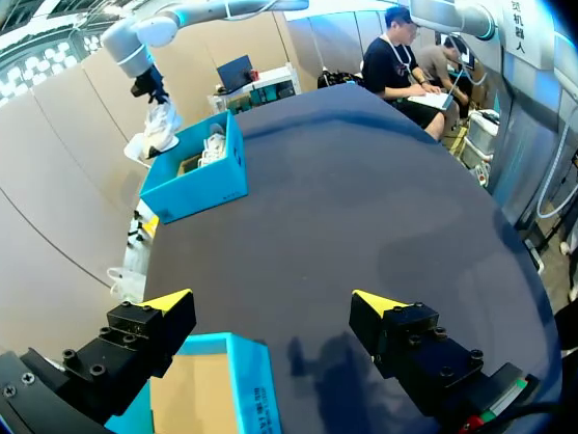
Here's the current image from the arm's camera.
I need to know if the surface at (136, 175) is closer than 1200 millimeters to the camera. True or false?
false

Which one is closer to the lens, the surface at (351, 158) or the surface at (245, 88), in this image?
the surface at (351, 158)

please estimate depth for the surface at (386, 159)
approximately 581 millimeters

